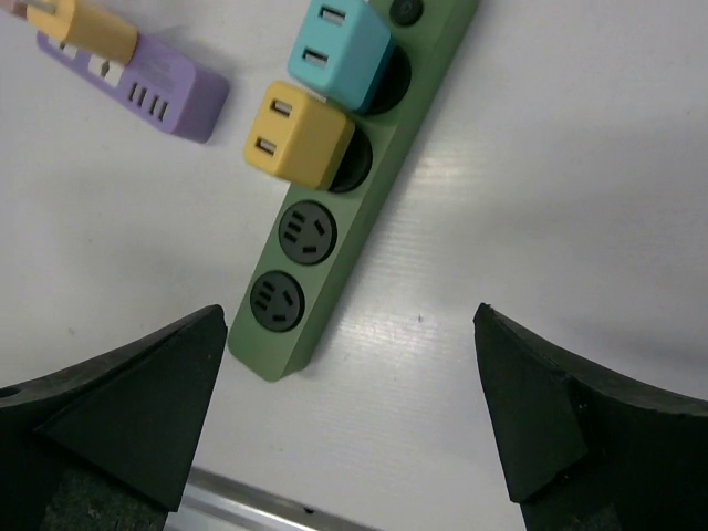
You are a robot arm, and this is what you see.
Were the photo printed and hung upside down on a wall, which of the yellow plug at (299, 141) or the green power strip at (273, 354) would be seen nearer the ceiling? the green power strip
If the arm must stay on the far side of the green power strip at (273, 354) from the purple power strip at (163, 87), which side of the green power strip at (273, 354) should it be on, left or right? right
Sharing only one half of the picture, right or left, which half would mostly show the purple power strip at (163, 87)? left
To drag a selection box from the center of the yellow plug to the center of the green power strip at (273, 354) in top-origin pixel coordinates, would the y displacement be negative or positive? positive
